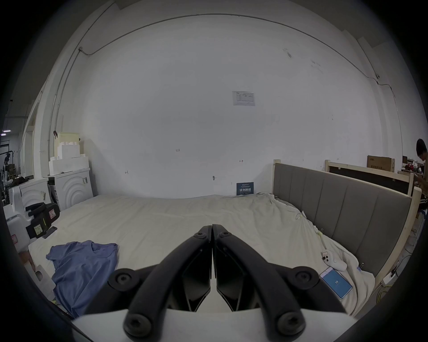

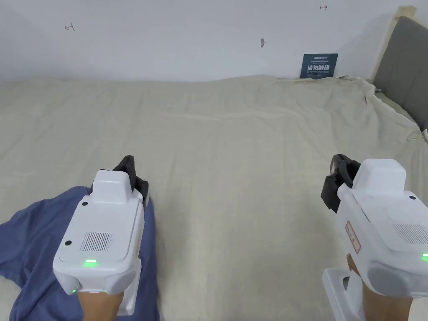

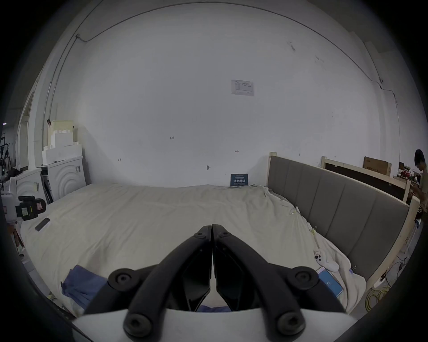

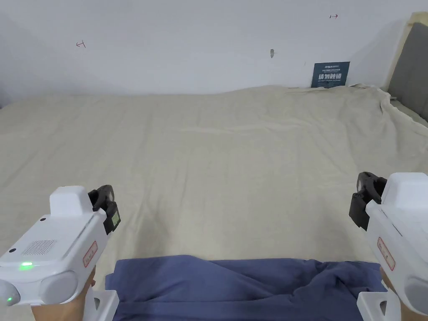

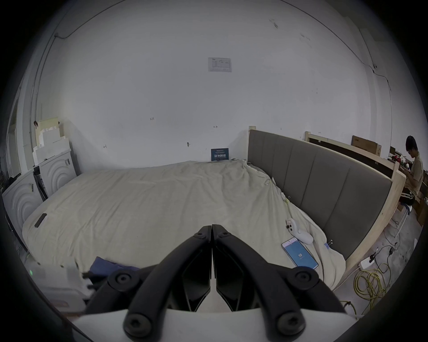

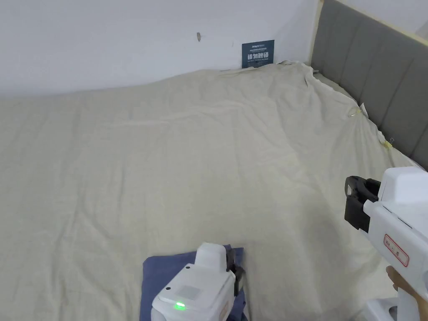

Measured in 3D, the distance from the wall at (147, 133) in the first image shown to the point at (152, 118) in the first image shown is 16.7 centimeters.
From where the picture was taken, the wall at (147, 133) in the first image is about 116.3 centimeters away.
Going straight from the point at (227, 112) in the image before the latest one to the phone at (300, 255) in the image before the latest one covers 120.5 centimeters.
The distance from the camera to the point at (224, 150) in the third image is 117.6 centimeters.
